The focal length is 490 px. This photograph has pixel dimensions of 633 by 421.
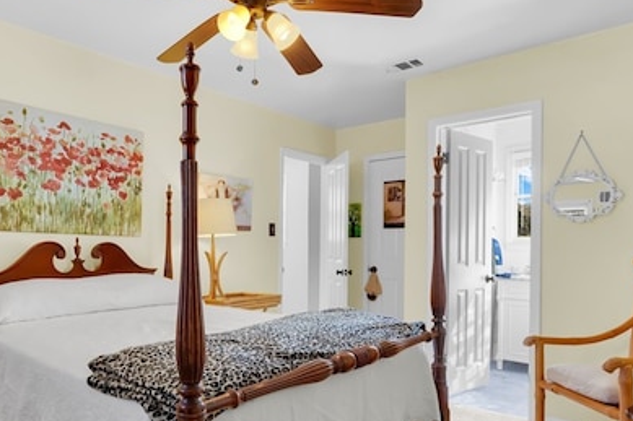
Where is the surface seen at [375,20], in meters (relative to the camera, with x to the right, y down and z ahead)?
(0.31, -1.08, 2.96)

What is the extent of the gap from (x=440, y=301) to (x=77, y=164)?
7.80ft

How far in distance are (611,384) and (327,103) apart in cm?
308

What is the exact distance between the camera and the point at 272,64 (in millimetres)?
3597

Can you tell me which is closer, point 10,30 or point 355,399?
point 355,399

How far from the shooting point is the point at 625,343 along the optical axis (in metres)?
3.17

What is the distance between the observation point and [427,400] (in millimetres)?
2146

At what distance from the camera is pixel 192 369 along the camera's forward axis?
1.07 metres

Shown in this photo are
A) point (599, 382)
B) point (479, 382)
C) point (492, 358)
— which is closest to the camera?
point (599, 382)

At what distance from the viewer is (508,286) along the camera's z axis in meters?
4.93

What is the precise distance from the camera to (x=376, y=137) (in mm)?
5457

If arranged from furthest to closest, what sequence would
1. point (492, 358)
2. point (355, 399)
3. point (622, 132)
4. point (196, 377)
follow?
point (492, 358), point (622, 132), point (355, 399), point (196, 377)

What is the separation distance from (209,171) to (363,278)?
2334 millimetres

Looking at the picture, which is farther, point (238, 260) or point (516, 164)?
point (516, 164)

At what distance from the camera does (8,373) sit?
178cm

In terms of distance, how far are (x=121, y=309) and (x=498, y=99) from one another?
2.93 meters

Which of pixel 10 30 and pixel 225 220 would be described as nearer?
pixel 10 30

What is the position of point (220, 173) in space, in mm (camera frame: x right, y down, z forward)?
(-845, -316, 4182)

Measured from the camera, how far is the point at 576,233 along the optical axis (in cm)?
338

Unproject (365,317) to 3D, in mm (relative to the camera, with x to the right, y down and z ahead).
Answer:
(228, 534, 2421)

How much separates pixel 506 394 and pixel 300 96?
3024mm

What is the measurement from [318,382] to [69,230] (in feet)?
7.33

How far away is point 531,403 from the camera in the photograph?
3.38 m
